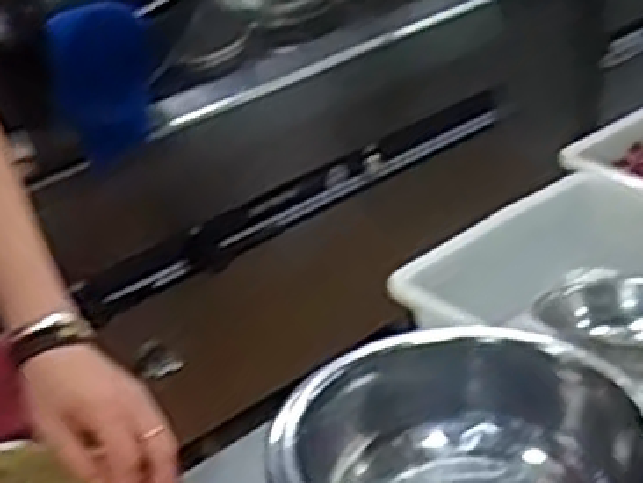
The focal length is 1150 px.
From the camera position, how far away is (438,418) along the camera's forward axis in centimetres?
83.9

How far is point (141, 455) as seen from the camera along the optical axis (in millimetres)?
765

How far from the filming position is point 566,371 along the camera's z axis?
0.854 m

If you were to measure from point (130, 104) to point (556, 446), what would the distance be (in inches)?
28.86

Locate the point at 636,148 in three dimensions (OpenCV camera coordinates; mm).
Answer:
(358, -106, 1307)

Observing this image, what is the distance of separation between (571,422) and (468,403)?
8.2 centimetres

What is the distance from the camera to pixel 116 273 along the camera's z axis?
66.85 inches

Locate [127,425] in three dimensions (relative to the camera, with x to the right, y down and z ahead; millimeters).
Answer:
(-129, 123, 765)

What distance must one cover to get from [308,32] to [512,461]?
3.847 feet

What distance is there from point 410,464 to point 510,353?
4.40 inches

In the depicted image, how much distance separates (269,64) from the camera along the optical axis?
184.3 centimetres

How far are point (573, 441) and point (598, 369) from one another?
0.056 m

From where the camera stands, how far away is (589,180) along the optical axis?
1110 millimetres

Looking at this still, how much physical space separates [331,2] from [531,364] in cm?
122.1

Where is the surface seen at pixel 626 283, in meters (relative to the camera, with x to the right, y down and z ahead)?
(0.284, 0.039, 1.070)

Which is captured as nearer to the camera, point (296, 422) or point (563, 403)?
point (296, 422)

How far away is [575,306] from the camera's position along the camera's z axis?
104.5cm

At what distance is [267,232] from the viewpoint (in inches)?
69.10

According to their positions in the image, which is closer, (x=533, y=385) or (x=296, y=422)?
(x=296, y=422)

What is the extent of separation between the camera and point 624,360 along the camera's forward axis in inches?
38.12
